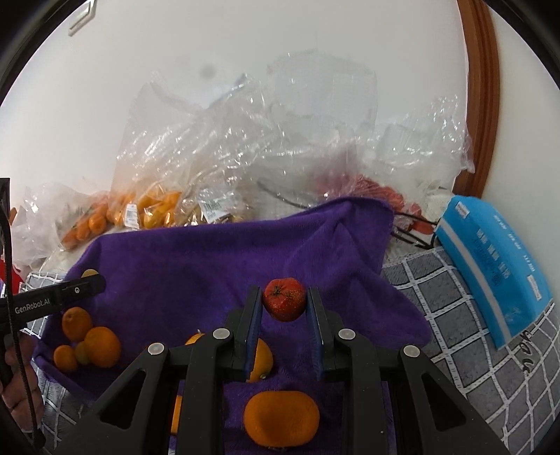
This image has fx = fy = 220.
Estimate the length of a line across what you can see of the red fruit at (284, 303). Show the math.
Physical span ≈ 2.4 cm
Opposite edges: (284, 278), (284, 322)
Apparent span = 322 - 278 = 44 px
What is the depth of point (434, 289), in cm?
16.3
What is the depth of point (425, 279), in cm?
17.4
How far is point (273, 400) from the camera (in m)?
0.089
